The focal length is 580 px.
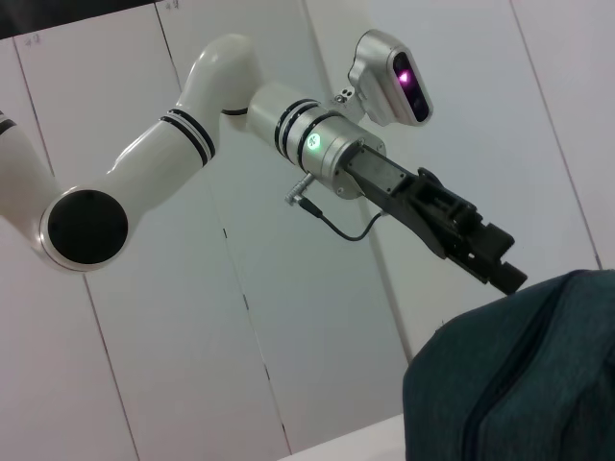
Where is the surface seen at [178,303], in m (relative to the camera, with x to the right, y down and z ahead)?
(-0.370, 0.196, 1.586)

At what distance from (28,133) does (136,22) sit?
0.39 meters

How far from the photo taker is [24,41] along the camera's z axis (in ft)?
4.77

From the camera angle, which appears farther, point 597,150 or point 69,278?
point 69,278

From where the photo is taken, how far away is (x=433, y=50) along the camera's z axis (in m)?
0.87

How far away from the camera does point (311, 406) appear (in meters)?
1.66

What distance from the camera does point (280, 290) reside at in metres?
1.62

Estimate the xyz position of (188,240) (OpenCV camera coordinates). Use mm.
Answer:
(-338, 23, 1571)

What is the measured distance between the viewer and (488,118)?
2.602 feet

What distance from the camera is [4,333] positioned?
150.6 centimetres

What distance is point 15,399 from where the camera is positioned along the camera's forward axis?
1507 mm

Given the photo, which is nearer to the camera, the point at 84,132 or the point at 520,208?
the point at 520,208

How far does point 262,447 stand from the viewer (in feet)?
5.41

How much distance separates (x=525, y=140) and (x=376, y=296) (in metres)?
0.98

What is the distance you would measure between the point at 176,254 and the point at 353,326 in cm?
53.2

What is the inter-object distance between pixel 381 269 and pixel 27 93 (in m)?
1.03

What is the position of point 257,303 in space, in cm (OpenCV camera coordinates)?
(-15.9, 19.8, 162.0)

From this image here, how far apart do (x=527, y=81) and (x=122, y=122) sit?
1.11 m

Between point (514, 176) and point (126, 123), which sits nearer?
point (514, 176)

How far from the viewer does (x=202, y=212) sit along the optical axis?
5.141 ft

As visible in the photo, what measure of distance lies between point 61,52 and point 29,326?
70.3cm
